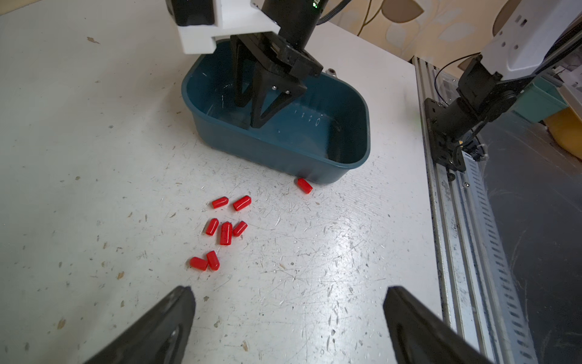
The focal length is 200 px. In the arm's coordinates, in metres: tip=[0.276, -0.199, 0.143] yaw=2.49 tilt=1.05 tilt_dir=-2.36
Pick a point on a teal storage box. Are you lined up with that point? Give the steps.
Teal storage box: pixel (312, 142)
Spot straight below the gripper: (258, 306)
Error right in the picture: about 0.070 m
Error up in the picture: about 0.218 m
Picture right, in the arm's axes = (cos(yaw), sin(yaw)) = (cos(2.49), sin(2.49)) = (-0.795, 0.606)
Picture up, in the arm's axes = (-sin(yaw), cos(yaw)) = (-0.606, -0.795)
Move = error right * picture right + error up * picture up = 0.070 * (-0.795, 0.606) + 0.218 * (-0.606, -0.795) = (-0.188, -0.131) m
New position = tip + move = (0.276, -0.199) + (-0.188, -0.131) = (0.088, -0.330) m
Distance to move = sqrt((-0.188)^2 + (-0.131)^2) = 0.229 m
Lined up (within 0.02 m)? 0.229 >= 0.02, so no
